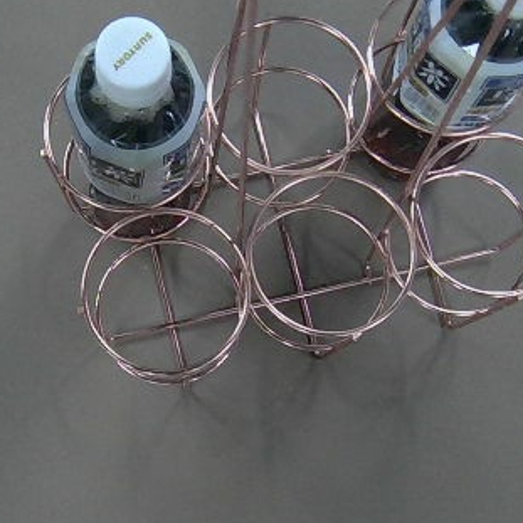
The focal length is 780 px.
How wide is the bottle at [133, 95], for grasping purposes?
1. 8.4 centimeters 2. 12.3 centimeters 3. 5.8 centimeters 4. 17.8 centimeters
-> 3.
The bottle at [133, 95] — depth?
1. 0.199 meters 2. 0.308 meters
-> 2.
